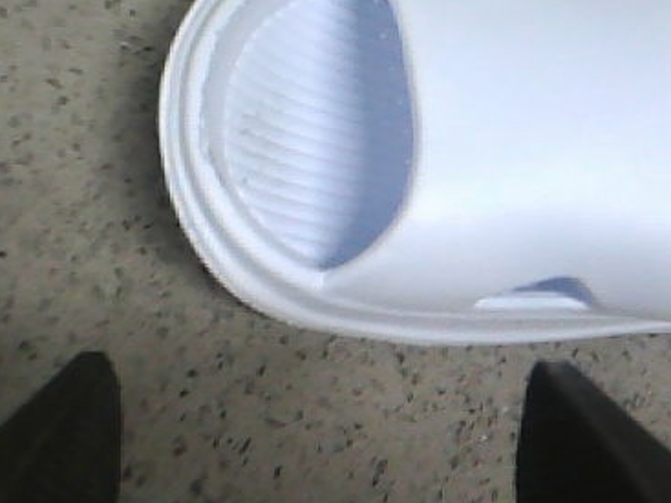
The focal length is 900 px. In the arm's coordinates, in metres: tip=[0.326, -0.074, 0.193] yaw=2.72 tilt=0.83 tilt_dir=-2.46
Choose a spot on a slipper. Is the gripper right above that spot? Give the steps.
Slipper: at (432, 150)
Spot straight below the gripper: (135, 448)
Offset right in the image ~ 0.044 m
Offset up in the image ~ 0.059 m
Image right, in the arm's axes = (cos(yaw), sin(yaw)) = (cos(2.72), sin(2.72)) = (-0.912, 0.409)
Image up, in the arm's axes = (-sin(yaw), cos(yaw)) = (-0.409, -0.912)
Move = offset right * image right + offset up * image up = 0.044 * (-0.912, 0.409) + 0.059 * (-0.409, -0.912) = (-0.064, -0.036) m
Target = tip + move = (0.326, -0.074) + (-0.064, -0.036) = (0.262, -0.110) m
Length of the move = sqrt((-0.064)**2 + (-0.036)**2) = 0.073 m
Lined up (within 0.02 m)? 0.073 >= 0.02, so no
